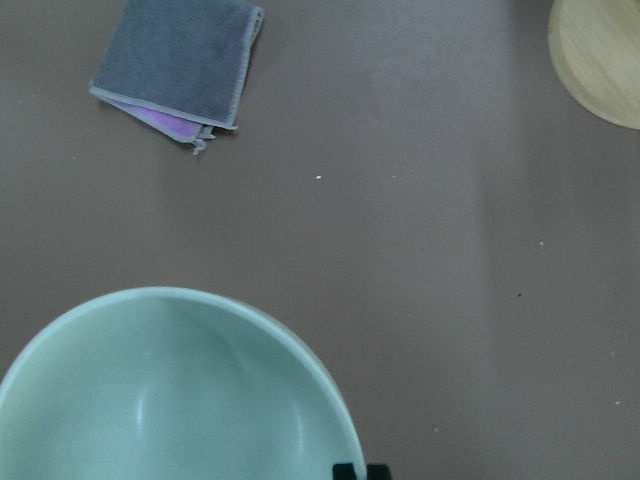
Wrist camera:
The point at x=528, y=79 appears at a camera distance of 14.4 inches.
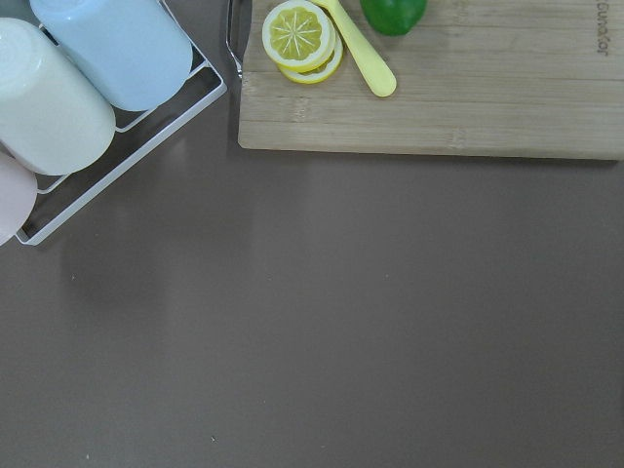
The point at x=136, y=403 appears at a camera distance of 15.3 inches.
